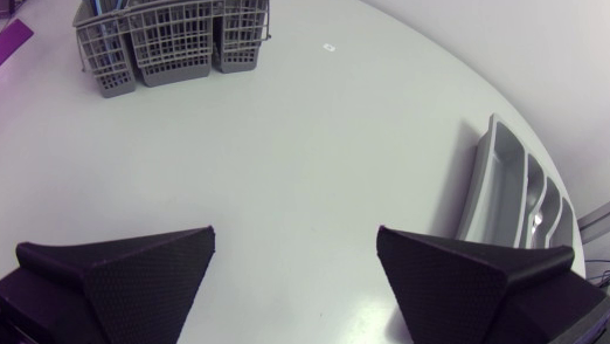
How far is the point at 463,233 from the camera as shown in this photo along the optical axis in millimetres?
242

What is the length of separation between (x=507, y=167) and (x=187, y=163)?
46.6 cm

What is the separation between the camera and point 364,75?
1.243ft

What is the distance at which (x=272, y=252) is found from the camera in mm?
230

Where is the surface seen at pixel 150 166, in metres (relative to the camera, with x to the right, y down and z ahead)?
(-0.156, -0.005, 0.237)

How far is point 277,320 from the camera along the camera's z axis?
0.202m

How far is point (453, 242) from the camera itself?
0.217 ft

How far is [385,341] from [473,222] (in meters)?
0.152

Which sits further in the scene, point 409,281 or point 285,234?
point 285,234

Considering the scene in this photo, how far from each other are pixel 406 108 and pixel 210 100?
27.2 centimetres

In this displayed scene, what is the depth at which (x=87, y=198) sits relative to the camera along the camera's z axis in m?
0.202

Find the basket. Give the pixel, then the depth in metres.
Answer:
(175,21), 0.217 metres

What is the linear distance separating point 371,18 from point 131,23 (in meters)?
0.471

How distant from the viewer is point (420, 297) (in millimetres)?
70

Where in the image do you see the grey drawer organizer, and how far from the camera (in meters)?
(515,197), 0.289 meters

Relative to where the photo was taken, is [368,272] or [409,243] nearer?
[409,243]

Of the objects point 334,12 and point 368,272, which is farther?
point 334,12

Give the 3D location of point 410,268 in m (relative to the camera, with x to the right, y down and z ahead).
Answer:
(0.034, 0.031, 0.077)

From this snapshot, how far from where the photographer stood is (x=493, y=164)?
36.5 centimetres
